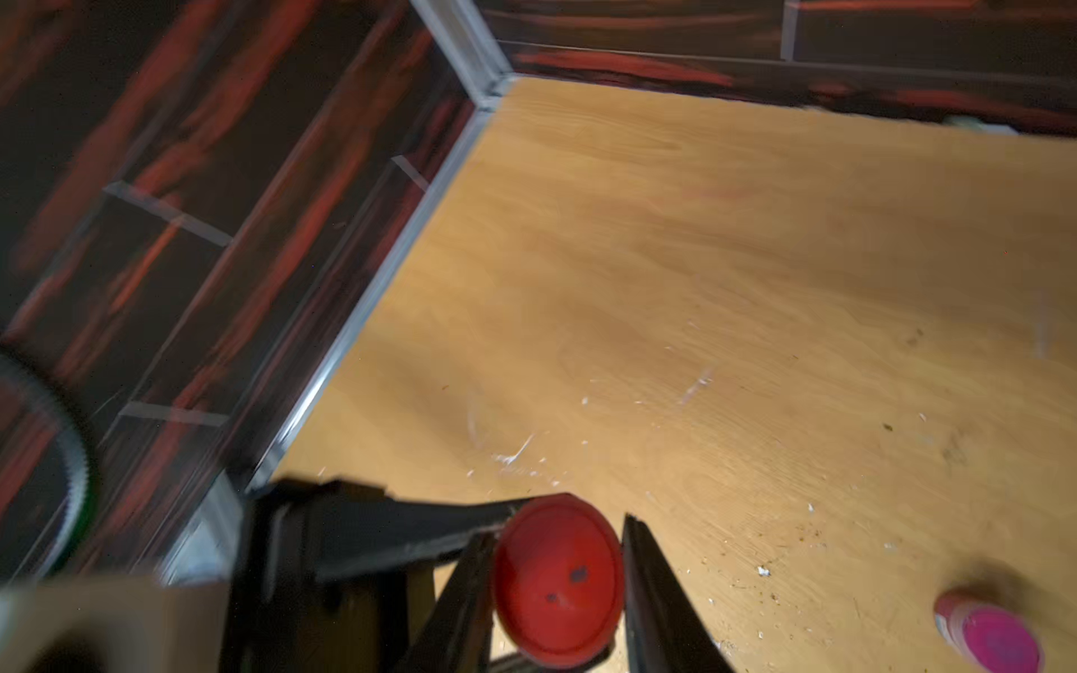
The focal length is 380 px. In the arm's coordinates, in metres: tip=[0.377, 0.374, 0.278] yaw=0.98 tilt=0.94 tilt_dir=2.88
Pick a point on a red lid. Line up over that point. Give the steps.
Red lid: pixel (554, 588)
Going straight down, the gripper lands at: (547, 547)
Gap right in the picture ≈ 0.004 m
Gap up in the picture ≈ -0.007 m
Picture right, in the arm's axes = (cos(yaw), sin(yaw)) = (cos(0.98), sin(0.98)) = (0.557, 0.830)
Picture up, in the arm's axes = (-sin(yaw), cos(yaw)) = (-0.830, 0.557)
Move = gap right × picture right + gap up × picture up = 0.004 × (0.557, 0.830) + (-0.007) × (-0.830, 0.557) = (0.008, -0.001) m
New position = tip + move = (0.377, 0.374) + (0.008, -0.001) = (0.385, 0.373) m
Distance to move = √(0.008² + (-0.001)²) = 0.008 m
Lined up to begin with (within 0.02 m)? 0.008 < 0.02, so yes
